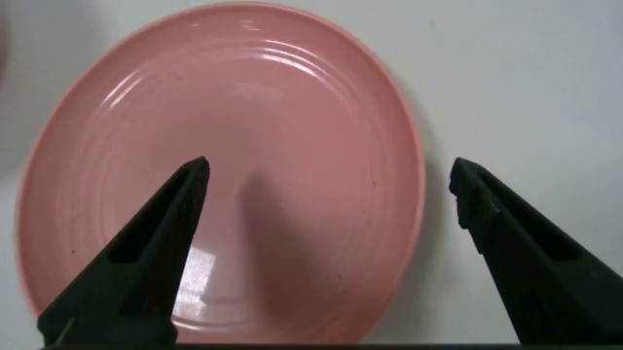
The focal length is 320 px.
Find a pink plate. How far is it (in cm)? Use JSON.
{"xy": [243, 86], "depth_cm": 15.3}
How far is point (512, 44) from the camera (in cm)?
14.5
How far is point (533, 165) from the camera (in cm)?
12.9
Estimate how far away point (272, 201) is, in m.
0.14
